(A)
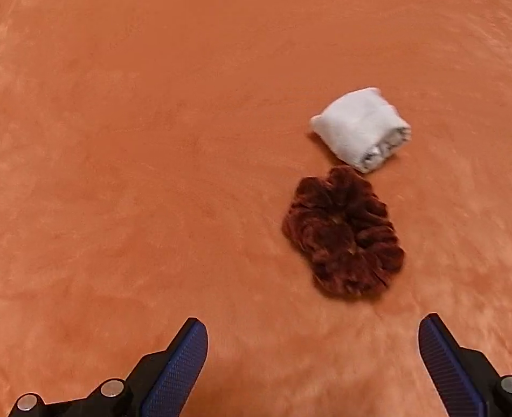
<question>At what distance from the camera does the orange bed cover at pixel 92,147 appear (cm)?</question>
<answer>Approximately 22.5 cm.</answer>
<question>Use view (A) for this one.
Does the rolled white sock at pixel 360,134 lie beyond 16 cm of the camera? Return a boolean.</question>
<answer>True</answer>
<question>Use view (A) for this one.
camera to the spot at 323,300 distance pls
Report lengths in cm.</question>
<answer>Approximately 19.8 cm.</answer>
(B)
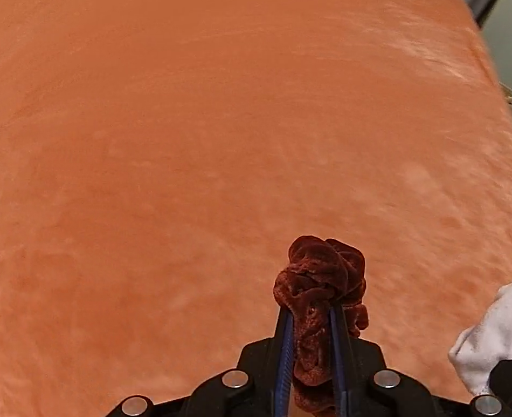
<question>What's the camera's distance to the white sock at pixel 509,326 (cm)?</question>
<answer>Approximately 11.6 cm.</answer>
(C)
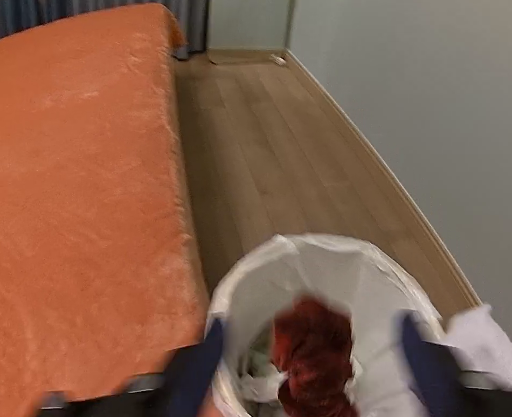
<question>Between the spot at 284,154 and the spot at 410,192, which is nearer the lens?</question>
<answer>The spot at 410,192.</answer>
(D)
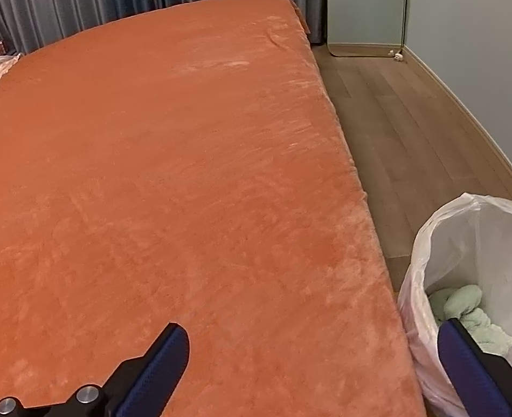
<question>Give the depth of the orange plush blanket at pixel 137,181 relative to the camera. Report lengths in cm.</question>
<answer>Approximately 46.2 cm.</answer>
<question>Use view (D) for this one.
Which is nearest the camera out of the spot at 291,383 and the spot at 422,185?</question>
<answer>The spot at 291,383.</answer>
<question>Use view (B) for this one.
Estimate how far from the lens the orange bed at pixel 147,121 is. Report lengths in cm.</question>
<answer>Approximately 35.3 cm.</answer>
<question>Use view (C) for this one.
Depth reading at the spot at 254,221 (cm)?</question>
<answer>Approximately 107.0 cm.</answer>
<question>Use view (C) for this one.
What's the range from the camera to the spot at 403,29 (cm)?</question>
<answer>Approximately 97.2 cm.</answer>
